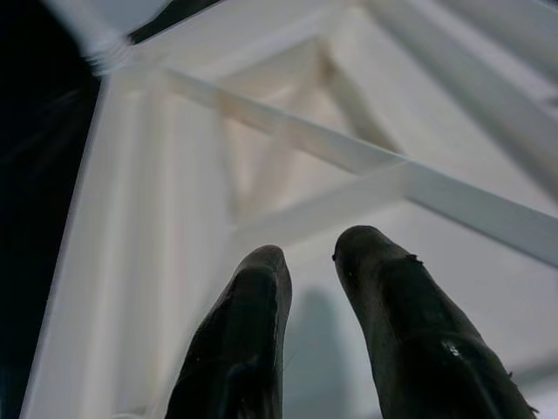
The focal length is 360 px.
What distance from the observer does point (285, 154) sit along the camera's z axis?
0.713ft

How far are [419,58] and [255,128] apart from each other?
11.5cm

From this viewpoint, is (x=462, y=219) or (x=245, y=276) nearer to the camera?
(x=245, y=276)

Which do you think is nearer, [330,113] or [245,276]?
[245,276]

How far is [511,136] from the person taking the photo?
165 mm

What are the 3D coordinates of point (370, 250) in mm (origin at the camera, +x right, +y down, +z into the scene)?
(22, 9, 85)

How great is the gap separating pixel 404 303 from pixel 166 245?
0.557 feet

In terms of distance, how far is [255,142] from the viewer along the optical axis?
23.0cm

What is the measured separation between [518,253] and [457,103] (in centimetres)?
9.2

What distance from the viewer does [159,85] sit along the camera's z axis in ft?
0.970

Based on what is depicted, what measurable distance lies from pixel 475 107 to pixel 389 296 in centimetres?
15.7

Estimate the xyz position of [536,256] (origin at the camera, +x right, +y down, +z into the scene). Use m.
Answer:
(0.096, 0.017, 0.132)

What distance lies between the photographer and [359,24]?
26.4 centimetres

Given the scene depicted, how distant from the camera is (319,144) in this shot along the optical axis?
0.681ft

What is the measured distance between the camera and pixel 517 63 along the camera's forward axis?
0.604ft

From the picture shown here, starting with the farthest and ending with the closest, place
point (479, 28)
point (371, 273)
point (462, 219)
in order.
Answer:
1. point (479, 28)
2. point (462, 219)
3. point (371, 273)

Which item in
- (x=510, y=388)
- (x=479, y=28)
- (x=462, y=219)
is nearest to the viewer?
(x=510, y=388)

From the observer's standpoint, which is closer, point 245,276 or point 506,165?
point 245,276

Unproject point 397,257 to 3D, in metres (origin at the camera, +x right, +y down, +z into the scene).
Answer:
(0.025, 0.010, 0.077)

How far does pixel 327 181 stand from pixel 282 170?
0.101 ft

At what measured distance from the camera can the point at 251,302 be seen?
0.230ft

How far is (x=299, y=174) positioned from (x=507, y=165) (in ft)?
0.337

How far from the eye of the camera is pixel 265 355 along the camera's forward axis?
0.062 meters
